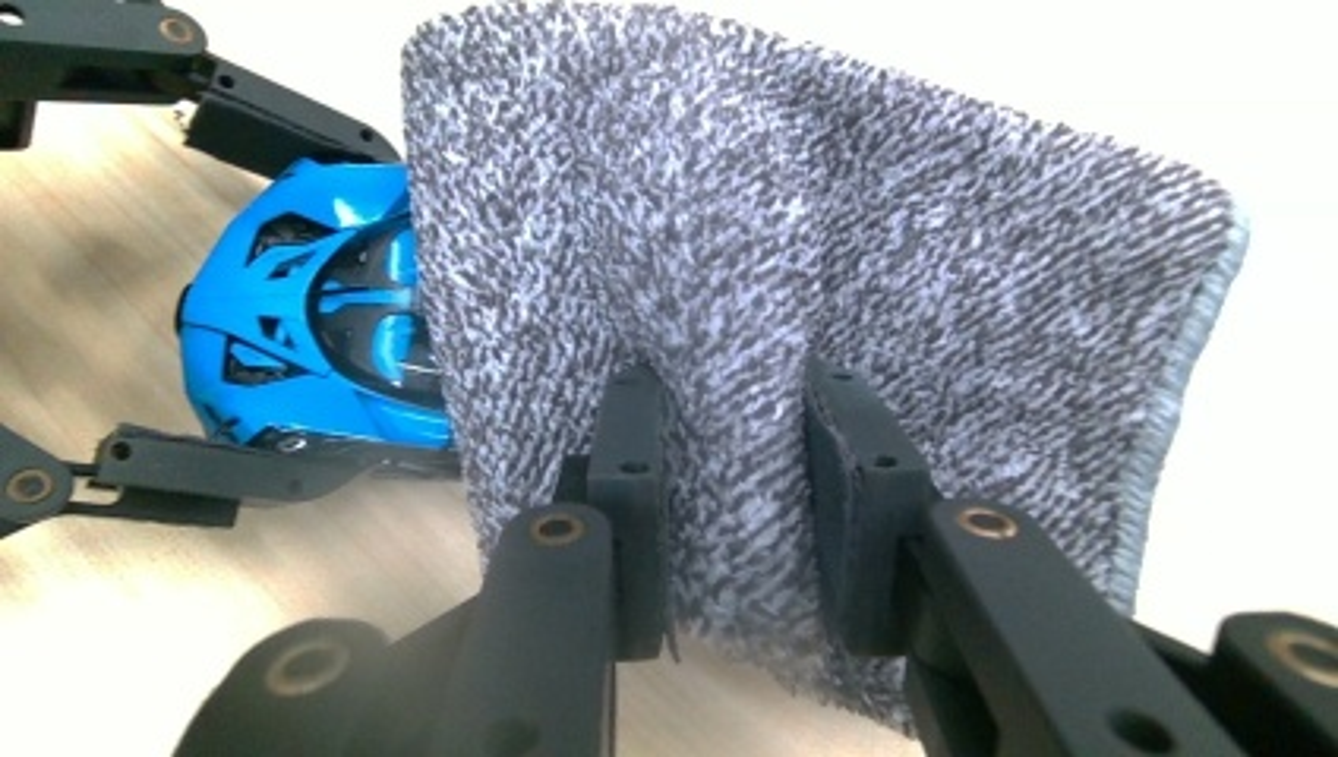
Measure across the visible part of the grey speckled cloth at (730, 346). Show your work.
Actual span: about 10.1 cm
Endpoints: (420, 248), (1154, 480)
Span in pixels = sqrt((1154 - 420)^2 + (480 - 248)^2) = 770 px
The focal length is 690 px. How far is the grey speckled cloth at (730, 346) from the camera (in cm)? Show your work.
Depth = focal length * actual span / span in pixels = 690 * 10.1 / 770 = 9.1 cm
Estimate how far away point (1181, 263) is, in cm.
8.5
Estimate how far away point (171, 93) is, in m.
0.137
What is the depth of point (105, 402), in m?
0.151
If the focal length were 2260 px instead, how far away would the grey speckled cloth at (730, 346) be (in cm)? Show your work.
Depth = focal length * actual span / span in pixels = 2260 * 10.1 / 770 = 29.6 cm
